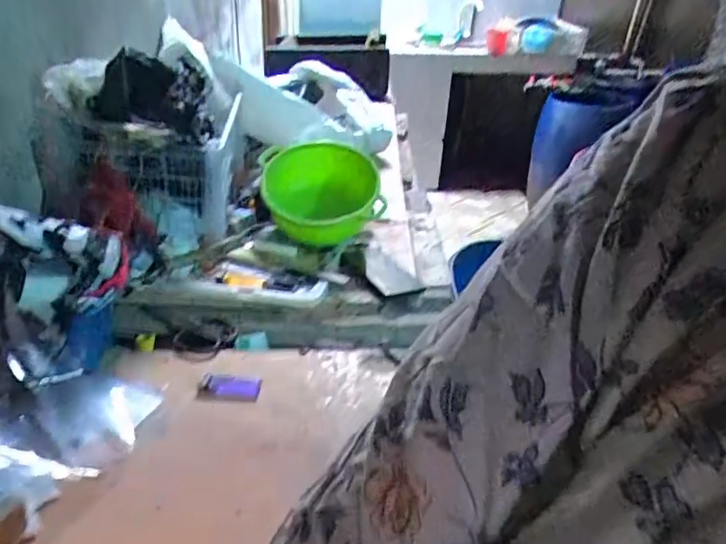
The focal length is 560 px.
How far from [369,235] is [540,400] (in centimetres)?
85.0

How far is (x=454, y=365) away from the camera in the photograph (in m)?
0.231

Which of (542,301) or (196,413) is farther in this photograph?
(196,413)

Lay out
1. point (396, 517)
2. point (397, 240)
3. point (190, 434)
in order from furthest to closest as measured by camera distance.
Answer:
point (397, 240), point (190, 434), point (396, 517)

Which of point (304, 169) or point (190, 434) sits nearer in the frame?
point (190, 434)

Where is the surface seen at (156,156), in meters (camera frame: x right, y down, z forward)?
(-0.337, -0.187, 0.892)

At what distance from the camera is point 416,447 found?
0.772 feet

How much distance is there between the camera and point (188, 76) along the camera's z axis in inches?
38.81

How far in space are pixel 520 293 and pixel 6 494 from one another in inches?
20.63

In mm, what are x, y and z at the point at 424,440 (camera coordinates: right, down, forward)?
(25, 69, 233)

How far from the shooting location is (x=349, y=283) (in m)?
0.883

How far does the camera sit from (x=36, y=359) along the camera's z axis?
0.612 meters

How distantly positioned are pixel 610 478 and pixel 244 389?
58.3cm

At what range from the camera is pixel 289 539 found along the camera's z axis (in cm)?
26.7

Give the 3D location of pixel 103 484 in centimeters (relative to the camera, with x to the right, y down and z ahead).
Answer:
(-28.0, 22.9, 58.6)

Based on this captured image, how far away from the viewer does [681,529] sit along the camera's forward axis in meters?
0.160

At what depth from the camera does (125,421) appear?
0.651 metres

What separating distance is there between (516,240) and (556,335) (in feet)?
0.160

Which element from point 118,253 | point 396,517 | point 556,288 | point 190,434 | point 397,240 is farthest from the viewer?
point 397,240

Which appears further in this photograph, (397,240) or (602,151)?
(397,240)

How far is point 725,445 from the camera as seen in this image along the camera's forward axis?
0.517ft

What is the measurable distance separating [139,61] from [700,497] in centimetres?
90.7

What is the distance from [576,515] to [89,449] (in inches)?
22.87
